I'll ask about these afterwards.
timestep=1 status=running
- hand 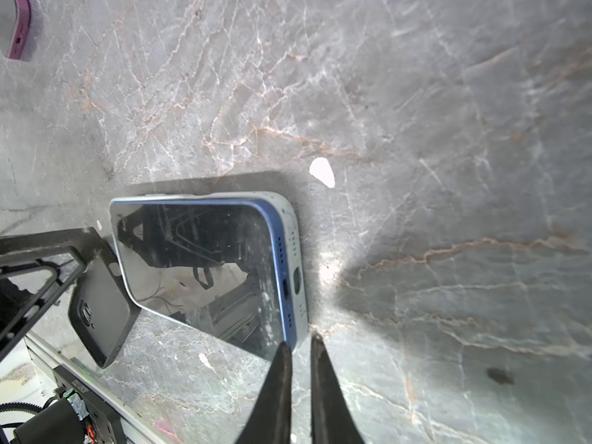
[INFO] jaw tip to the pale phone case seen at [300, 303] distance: 2.4cm
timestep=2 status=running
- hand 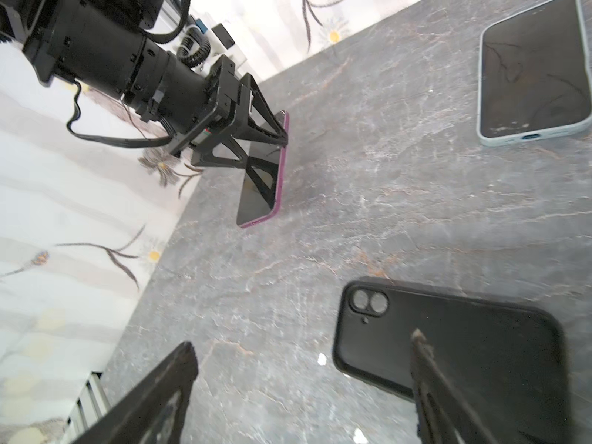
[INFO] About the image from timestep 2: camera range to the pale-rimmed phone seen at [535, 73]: 22.5cm
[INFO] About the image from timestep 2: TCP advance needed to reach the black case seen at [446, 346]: 6.1cm
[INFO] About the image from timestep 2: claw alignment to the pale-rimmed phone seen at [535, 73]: right by 21.4cm / up by 9.1cm
